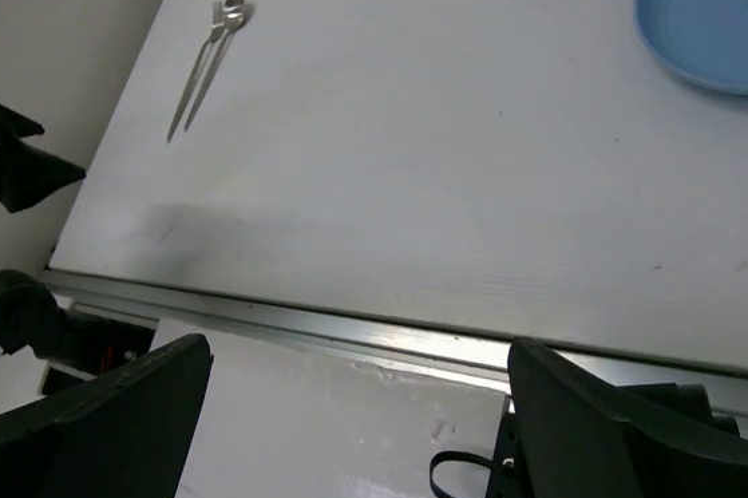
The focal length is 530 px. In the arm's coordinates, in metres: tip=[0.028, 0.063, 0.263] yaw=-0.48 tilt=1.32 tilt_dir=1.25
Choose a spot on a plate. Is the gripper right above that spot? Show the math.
Plate: at (727, 22)
Where the gripper would land: (567, 435)
Gap right in the image ~ 0.154 m
Gap up in the image ~ 0.287 m
Image right, in the arm's axes = (cos(yaw), sin(yaw)) = (cos(-0.48), sin(-0.48)) = (0.887, -0.462)
Image up, in the arm's axes = (-sin(yaw), cos(yaw)) = (0.462, 0.887)
Move = gap right * image right + gap up * image up = 0.154 * (0.887, -0.462) + 0.287 * (0.462, 0.887) = (0.269, 0.183) m
Goal = tip + move = (0.028, 0.063) + (0.269, 0.183) = (0.297, 0.246) m
Length of the move = sqrt(0.269**2 + 0.183**2) = 0.325 m
Lined up (within 0.02 m)? 0.325 >= 0.02, so no
